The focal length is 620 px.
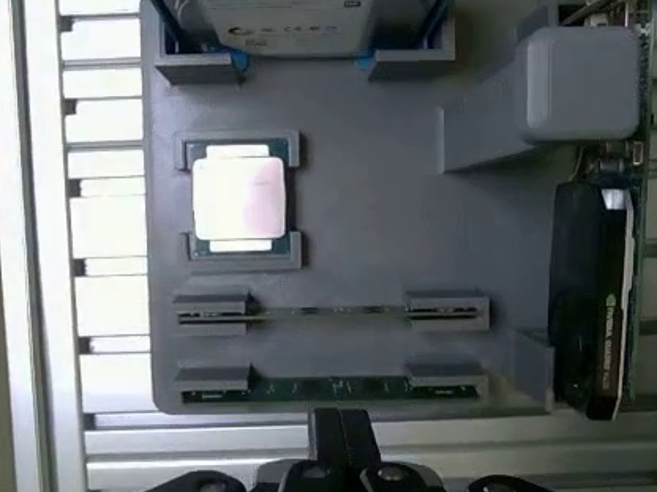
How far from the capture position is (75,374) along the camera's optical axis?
0.307 metres

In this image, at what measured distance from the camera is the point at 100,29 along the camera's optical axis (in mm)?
301

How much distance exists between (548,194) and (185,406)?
199 millimetres

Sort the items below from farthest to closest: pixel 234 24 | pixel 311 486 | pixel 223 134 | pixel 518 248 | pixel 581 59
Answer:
pixel 518 248 → pixel 223 134 → pixel 234 24 → pixel 581 59 → pixel 311 486

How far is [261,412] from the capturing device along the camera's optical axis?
309 mm

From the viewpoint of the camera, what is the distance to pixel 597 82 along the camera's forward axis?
16.4cm

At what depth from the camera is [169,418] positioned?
31.5 centimetres

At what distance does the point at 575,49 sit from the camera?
16.4 centimetres

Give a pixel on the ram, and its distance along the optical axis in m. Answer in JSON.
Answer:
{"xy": [329, 387], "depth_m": 0.297}

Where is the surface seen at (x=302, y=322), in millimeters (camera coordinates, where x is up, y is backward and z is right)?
(-38, -305, -13)

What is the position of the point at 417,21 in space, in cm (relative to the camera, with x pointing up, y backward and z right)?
(8.9, -25.0, 3.5)

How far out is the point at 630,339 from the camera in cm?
23.7

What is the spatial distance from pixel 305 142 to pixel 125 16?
0.109 m

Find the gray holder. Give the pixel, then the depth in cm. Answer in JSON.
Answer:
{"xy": [373, 253], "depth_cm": 30.4}

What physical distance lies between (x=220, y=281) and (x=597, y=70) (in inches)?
7.58

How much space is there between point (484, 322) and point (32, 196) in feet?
0.750

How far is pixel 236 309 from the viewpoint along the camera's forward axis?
27.9 cm

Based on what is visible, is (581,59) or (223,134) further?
(223,134)

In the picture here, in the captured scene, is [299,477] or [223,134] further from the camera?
[223,134]
